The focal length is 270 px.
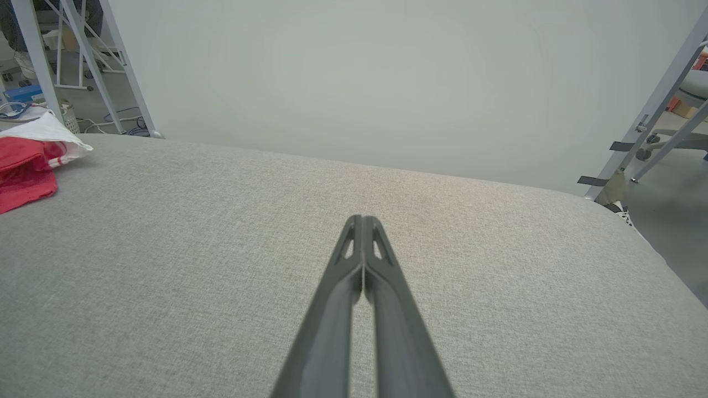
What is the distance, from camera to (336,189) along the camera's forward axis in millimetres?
382

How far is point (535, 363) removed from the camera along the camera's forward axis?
0.693 ft

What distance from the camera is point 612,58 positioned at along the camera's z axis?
47.5cm

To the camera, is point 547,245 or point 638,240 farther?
point 638,240

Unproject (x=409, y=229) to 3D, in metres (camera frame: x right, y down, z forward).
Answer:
(0.067, 0.038, 0.322)

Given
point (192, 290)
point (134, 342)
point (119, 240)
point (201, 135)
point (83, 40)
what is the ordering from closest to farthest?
1. point (134, 342)
2. point (192, 290)
3. point (119, 240)
4. point (201, 135)
5. point (83, 40)

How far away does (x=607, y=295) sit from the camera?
270mm

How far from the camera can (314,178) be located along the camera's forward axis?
402mm

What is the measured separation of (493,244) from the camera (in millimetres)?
312

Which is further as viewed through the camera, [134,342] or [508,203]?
[508,203]

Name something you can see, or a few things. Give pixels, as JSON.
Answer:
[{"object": "garment", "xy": [25, 168]}]

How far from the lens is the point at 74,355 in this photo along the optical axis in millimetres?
194

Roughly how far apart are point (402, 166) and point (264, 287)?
51.7cm

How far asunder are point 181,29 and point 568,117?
0.858 metres

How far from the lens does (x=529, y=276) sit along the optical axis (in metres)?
0.280

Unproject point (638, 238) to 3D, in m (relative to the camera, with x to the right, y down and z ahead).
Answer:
(0.401, 0.058, 0.364)

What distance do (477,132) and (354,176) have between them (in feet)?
1.152

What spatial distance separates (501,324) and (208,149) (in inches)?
19.19
